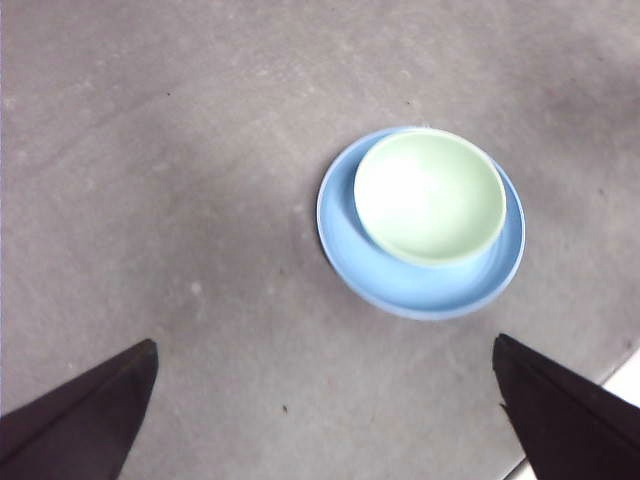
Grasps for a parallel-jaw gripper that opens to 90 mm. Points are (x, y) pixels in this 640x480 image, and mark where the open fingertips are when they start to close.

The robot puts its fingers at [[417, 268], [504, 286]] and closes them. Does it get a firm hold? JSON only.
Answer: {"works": false, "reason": "finger_hits_object"}

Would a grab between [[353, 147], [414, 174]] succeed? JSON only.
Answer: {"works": true}

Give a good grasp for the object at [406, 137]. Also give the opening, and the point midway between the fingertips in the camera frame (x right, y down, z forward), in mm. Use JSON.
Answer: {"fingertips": [[426, 208], [509, 225]], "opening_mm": 80, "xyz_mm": [134, -22, 436]}

